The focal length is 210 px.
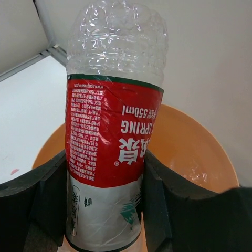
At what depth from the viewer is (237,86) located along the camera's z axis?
1.086 feet

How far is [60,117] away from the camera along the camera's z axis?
59.8 cm

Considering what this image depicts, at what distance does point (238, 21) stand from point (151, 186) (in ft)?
0.921

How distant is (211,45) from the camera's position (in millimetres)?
321

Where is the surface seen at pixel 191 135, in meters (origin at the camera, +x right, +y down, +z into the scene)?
(0.090, 0.013, 0.289)

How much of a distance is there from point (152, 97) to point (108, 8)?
4.7 cm

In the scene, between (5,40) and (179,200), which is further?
(5,40)

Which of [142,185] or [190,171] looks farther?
[190,171]

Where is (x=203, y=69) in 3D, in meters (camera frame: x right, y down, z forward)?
(0.134, -0.097, 0.359)

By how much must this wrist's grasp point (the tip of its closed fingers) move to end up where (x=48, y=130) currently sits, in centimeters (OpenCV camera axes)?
(-20.5, -0.4, 42.2)

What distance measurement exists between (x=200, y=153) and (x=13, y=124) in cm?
53.1

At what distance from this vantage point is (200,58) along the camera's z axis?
1.149ft

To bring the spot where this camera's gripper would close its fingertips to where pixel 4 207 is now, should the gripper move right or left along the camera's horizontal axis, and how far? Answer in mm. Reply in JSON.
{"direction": "left", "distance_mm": 17}

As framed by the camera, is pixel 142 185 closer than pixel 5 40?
Yes

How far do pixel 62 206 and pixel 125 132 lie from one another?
0.051 metres

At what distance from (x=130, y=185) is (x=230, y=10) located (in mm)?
278

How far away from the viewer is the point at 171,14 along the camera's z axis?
0.339 m

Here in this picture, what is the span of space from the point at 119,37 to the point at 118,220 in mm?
92

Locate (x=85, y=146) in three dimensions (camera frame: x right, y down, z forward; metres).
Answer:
(-0.020, 0.010, 0.100)

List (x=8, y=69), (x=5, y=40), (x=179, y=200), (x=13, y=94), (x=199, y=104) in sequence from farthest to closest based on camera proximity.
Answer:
(x=8, y=69)
(x=5, y=40)
(x=13, y=94)
(x=199, y=104)
(x=179, y=200)

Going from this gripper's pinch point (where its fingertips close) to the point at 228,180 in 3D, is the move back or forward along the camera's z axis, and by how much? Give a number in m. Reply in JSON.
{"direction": "forward", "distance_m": 0.095}

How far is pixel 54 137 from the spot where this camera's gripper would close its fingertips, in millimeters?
146

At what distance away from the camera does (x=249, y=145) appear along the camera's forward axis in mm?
386

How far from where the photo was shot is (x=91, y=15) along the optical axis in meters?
0.098

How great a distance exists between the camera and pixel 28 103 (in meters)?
0.635

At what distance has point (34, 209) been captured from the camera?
0.070 meters

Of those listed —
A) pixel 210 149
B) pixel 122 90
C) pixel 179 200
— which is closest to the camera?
pixel 179 200
